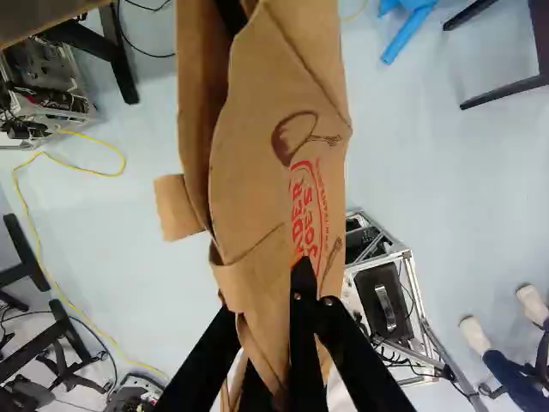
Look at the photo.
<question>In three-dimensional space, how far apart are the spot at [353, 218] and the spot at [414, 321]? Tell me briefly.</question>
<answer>0.502m or so.</answer>
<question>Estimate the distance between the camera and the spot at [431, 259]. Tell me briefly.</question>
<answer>Around 1.158m.</answer>
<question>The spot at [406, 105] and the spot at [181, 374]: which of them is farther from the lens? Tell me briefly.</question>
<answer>It would be the spot at [406, 105].</answer>
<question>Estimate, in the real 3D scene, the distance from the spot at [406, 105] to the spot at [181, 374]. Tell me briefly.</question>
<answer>Around 1.226m.</answer>
